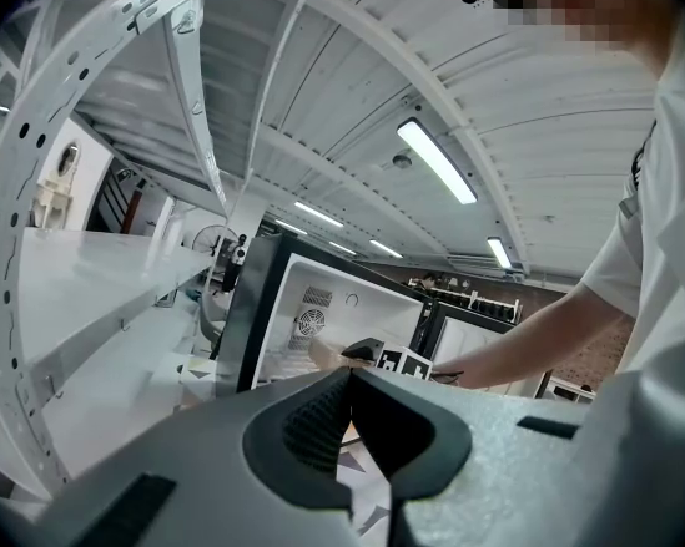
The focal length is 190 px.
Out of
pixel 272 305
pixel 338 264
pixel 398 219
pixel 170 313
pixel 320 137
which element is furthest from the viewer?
pixel 398 219

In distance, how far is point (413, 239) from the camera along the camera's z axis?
426.3 centimetres

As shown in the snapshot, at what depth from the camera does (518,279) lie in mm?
3221

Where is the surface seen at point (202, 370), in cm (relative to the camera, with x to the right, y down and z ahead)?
(-48.8, 33.7, 52.5)

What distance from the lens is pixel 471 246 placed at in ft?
11.700

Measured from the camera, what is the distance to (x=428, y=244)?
3981mm

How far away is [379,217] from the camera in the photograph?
386.1 centimetres

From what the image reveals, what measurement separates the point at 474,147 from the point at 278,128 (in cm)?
242.1

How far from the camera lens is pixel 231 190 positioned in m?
4.175

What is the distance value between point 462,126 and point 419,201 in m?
1.769

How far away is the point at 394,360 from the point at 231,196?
5320mm

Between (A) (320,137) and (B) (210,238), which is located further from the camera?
(B) (210,238)

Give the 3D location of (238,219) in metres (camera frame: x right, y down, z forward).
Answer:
(-2.667, -1.391, 4.433)

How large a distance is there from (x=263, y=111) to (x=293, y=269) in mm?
2663

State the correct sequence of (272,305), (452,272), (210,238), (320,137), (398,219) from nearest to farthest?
(272,305) → (320,137) → (210,238) → (398,219) → (452,272)

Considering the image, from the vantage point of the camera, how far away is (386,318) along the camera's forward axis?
0.551 m

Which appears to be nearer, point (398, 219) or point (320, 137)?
point (320, 137)

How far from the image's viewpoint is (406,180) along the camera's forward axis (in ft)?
8.148

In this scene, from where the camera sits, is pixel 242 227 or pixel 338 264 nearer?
pixel 338 264

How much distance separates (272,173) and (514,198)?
13.817 ft

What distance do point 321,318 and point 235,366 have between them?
300 millimetres

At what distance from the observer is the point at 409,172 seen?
2298mm

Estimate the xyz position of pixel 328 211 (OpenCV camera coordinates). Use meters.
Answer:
(-0.316, -1.435, 4.205)
